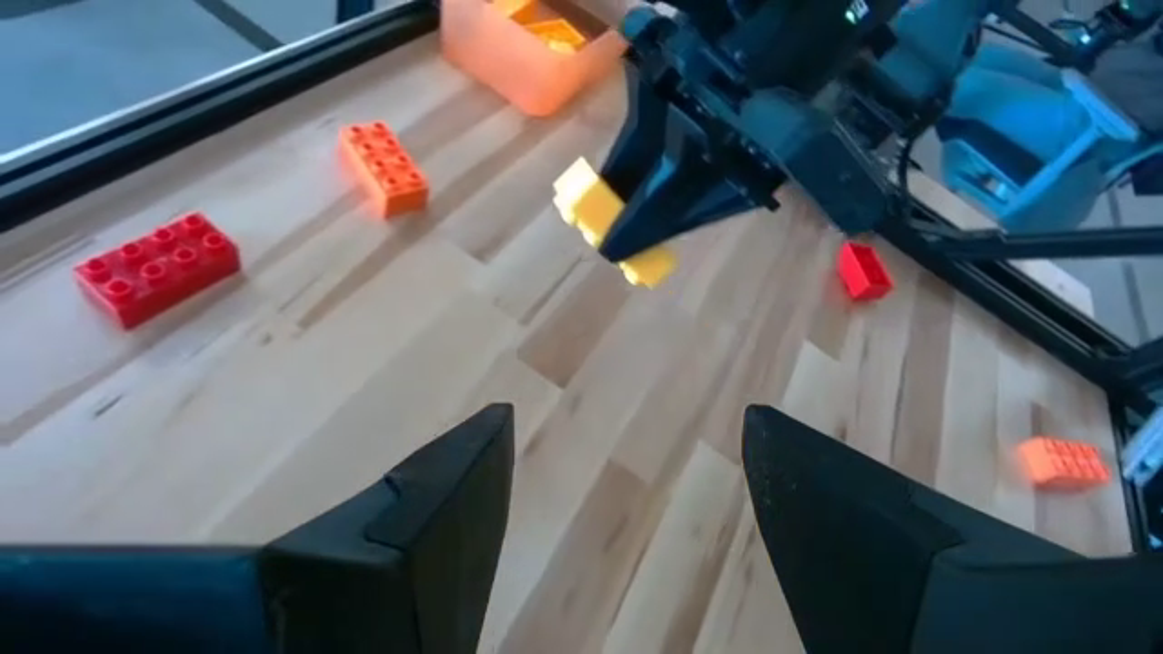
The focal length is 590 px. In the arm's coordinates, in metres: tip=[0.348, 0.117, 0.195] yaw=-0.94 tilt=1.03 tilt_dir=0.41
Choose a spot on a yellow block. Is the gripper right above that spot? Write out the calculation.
Yellow block: pixel (587, 202)
Spot straight below the gripper: (453, 631)
Error right in the image ≈ 0.013 m
Error up in the image ≈ 0.140 m
Image right, in the arm's axes = (cos(yaw), sin(yaw)) = (cos(-0.94), sin(-0.94)) = (0.590, -0.808)
Image up, in the arm's axes = (-sin(yaw), cos(yaw)) = (0.808, 0.590)
Move = error right × image right + error up × image up = 0.013 × (0.590, -0.808) + 0.140 × (0.808, 0.590) = (0.121, 0.072) m
Goal = tip + move = (0.348, 0.117) + (0.121, 0.072) = (0.469, 0.189) m
Length of the move = √(0.121² + 0.072²) = 0.141 m
Lined up (within 0.02 m)? 0.141 ≥ 0.02, so no
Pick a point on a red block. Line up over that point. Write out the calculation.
Red block: pixel (135, 280)
Spot straight below the gripper: (453, 631)
Error right in the image ≈ -0.176 m
Error up in the image ≈ 0.139 m
Image right, in the arm's axes = (cos(yaw), sin(yaw)) = (cos(-0.94), sin(-0.94)) = (0.590, -0.808)
Image up, in the arm's axes = (-sin(yaw), cos(yaw)) = (0.808, 0.590)
Move = error right × image right + error up × image up = -0.176 × (0.590, -0.808) + 0.139 × (0.808, 0.590) = (0.008, 0.224) m
Goal = tip + move = (0.348, 0.117) + (0.008, 0.224) = (0.356, 0.341) m
Length of the move = √(0.008² + 0.224²) = 0.224 m
Lined up to begin with (within 0.02 m)? 0.224 ≥ 0.02, so no
